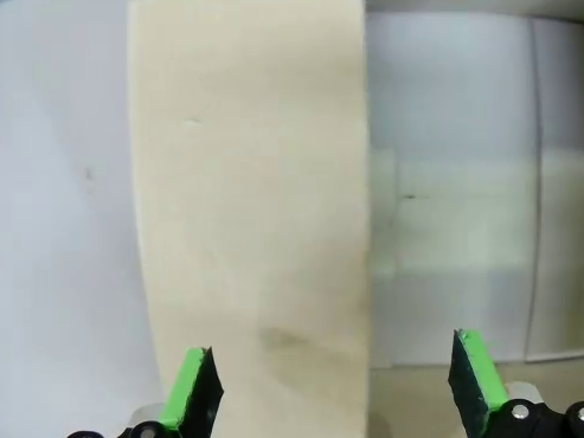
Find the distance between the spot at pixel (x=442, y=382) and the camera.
0.27 meters.
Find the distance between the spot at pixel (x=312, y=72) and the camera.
0.13 meters.
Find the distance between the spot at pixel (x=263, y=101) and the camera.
0.14 meters.
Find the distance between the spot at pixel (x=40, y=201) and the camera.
0.33 meters.
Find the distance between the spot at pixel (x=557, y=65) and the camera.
0.24 meters.
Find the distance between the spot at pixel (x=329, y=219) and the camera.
0.14 meters.
